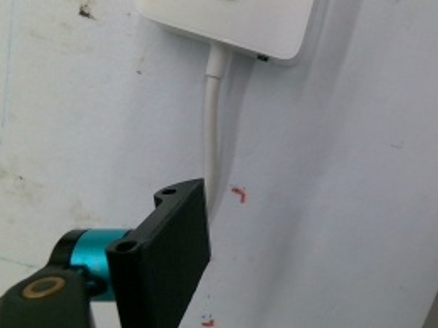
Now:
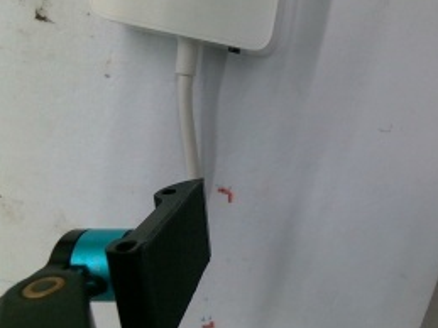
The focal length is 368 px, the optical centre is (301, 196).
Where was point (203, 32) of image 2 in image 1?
[237, 39]
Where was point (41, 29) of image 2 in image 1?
[83, 24]
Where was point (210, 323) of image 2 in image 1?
[210, 321]
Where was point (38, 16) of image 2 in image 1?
[81, 12]
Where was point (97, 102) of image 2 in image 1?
[126, 96]
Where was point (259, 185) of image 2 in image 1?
[272, 188]
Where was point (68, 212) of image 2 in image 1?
[85, 199]
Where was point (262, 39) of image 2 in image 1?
[291, 50]
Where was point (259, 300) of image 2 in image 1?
[261, 301]
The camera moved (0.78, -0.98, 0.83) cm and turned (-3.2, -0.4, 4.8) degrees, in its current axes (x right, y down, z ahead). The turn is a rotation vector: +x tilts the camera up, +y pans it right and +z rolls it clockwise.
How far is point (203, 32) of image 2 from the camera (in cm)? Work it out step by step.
Match in image 1: (237, 39)
Lens distortion: small
With the camera's turn undone = (237, 39) rotated by (3.2, 0.4, -4.8) degrees = (224, 20)
Shift in x = 224 - 203 = 21 px
Pixels from centre = 224 - 301 = -77 px
Depth = (focal length × move right - pixels from centre × move ahead) / shift = (368 × 0.78 - (-77) × 0.83) / 21 = (287.04 - (-63.91)) / 21 = 350.95 / 21 = 16.7 cm
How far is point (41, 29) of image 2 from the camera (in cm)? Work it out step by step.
Match in image 1: (83, 24)
Lens distortion: small
With the camera's turn undone = (83, 24) rotated by (3.2, 0.4, -4.8) degrees = (66, 19)
Shift in x = 66 - 41 = 25 px
Pixels from centre = 66 - 301 = -235 px
Depth = (focal length × move right - pixels from centre × move ahead) / shift = (368 × 0.78 - (-235) × 0.83) / 25 = (287.04 - (-195.05)) / 25 = 482.09 / 25 = 19.3 cm
